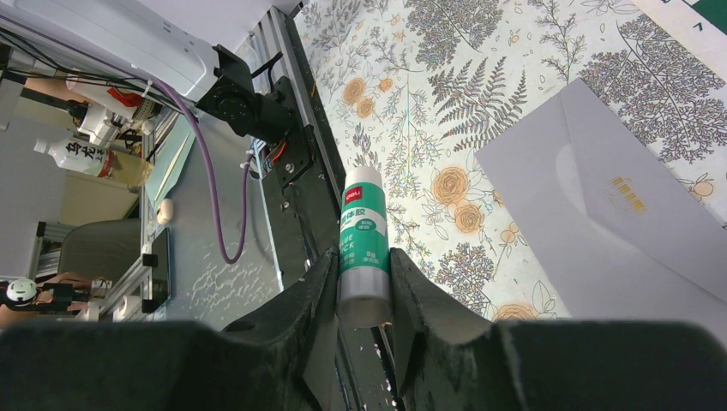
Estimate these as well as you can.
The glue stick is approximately 2 centimetres in width.
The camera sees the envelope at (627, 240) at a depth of 27 centimetres.
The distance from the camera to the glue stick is 12 centimetres.
